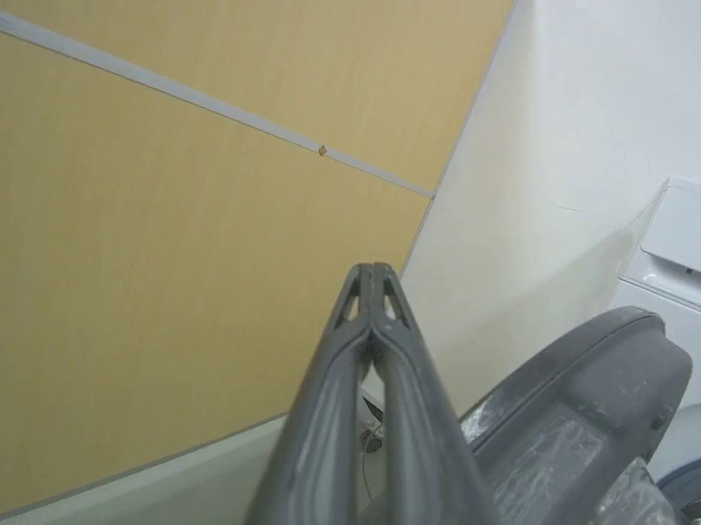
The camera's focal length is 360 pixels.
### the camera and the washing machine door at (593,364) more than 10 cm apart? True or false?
true

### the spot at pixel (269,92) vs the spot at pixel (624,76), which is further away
spot at pixel (624,76)

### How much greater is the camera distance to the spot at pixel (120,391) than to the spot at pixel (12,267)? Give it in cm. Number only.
17.9

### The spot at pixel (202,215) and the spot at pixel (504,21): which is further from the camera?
spot at pixel (504,21)

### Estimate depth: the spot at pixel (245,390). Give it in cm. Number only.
85.9

